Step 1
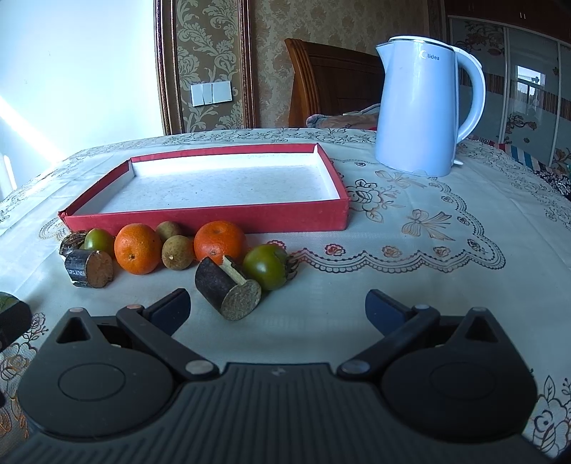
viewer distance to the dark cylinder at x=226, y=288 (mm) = 155
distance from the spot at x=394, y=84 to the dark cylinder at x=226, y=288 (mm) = 405
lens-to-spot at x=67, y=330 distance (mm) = 62
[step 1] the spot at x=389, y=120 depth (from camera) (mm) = 391
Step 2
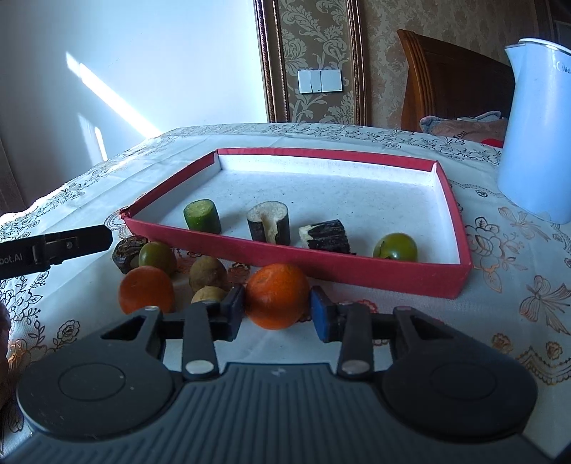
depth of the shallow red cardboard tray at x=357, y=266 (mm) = 168
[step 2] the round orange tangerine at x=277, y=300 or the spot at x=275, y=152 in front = round orange tangerine at x=277, y=300
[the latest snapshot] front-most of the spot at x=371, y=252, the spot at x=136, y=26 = spot at x=371, y=252
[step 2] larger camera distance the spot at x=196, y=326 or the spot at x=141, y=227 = spot at x=141, y=227
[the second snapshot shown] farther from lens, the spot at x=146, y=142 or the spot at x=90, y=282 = spot at x=146, y=142
